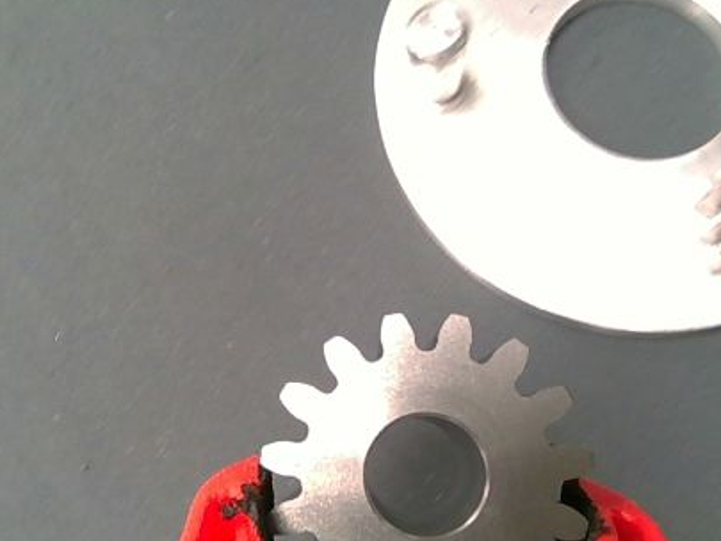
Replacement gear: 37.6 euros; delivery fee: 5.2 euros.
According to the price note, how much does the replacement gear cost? 37.6 euros
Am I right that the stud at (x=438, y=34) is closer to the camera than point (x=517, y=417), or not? no
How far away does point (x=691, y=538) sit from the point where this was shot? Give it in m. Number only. 0.162
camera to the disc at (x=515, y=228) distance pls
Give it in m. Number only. 0.180
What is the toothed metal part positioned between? It is between two red gripper fingers at the bottom of the view.
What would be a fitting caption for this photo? A gripper with red fingers holds a metal gear near a round silver plate.
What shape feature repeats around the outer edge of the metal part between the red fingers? Evenly spaced teeth stick out all around its visible edge.
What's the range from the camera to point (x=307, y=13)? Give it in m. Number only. 0.206
